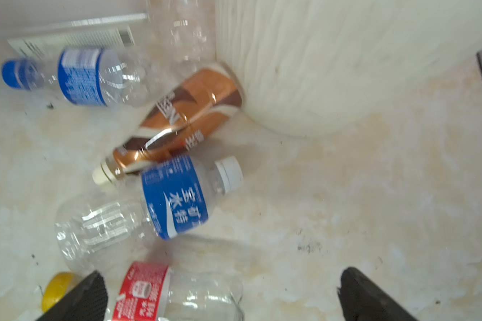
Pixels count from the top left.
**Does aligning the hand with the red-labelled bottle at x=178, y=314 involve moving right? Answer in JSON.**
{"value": false}

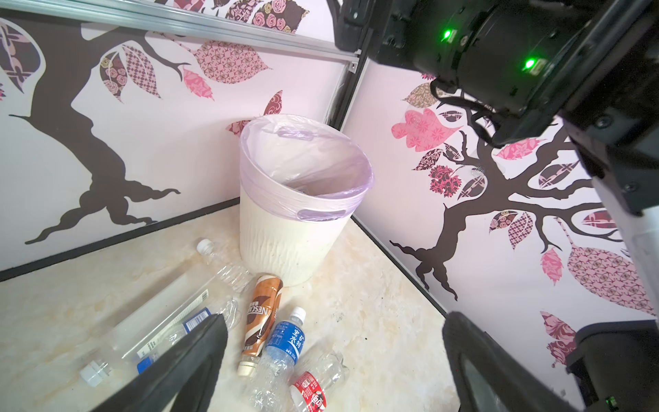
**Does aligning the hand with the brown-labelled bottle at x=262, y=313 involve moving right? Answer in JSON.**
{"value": false}

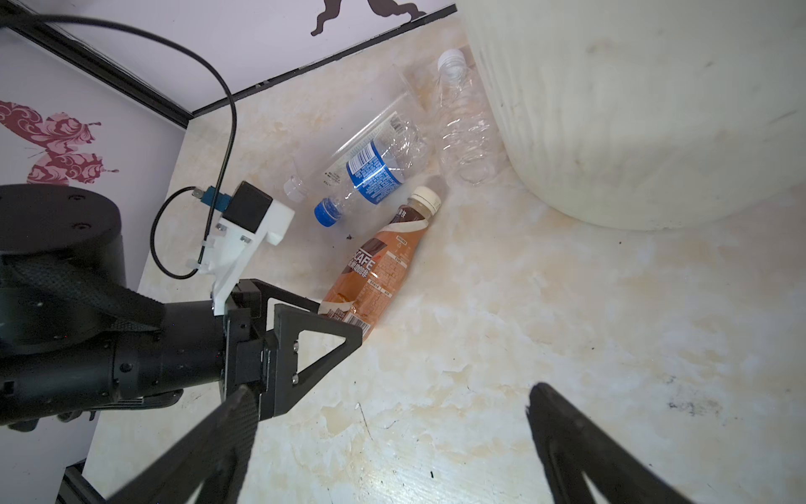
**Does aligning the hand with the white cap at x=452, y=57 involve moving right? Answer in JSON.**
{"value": true}

